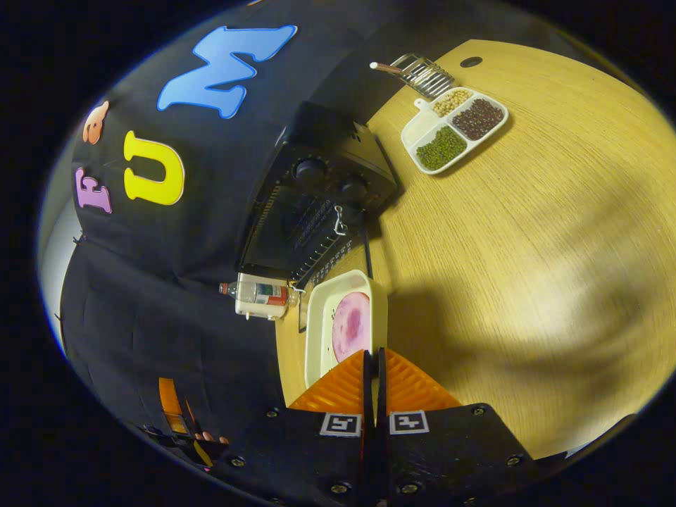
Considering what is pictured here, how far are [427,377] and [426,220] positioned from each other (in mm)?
219

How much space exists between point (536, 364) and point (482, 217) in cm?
16.9

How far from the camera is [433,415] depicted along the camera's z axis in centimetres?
5.7

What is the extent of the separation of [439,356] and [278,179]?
0.997 ft

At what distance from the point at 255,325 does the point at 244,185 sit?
0.95m

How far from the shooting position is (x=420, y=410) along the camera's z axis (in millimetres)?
68

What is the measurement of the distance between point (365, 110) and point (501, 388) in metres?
0.63

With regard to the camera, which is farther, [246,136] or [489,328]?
[246,136]

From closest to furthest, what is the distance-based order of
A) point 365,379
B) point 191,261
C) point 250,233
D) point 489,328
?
point 365,379 < point 489,328 < point 250,233 < point 191,261

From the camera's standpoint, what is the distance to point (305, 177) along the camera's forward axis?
0.858 ft

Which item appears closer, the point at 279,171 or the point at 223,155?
the point at 279,171

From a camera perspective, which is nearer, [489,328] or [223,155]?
[489,328]

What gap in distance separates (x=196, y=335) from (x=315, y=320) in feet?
4.28

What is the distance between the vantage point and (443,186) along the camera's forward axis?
0.812 feet

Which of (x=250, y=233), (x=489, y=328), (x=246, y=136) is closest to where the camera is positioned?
(x=489, y=328)

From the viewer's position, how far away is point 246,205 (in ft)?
2.47

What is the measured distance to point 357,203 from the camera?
325mm

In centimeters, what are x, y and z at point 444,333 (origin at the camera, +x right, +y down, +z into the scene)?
(10.9, 9.6, 20.5)

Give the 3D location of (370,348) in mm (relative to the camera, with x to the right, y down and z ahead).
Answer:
(19, 69, 134)

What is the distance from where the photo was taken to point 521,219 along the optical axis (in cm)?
15.3

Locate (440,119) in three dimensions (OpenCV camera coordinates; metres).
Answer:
(0.135, -0.220, 0.244)

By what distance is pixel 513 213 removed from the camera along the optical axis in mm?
161

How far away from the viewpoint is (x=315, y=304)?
0.773 ft
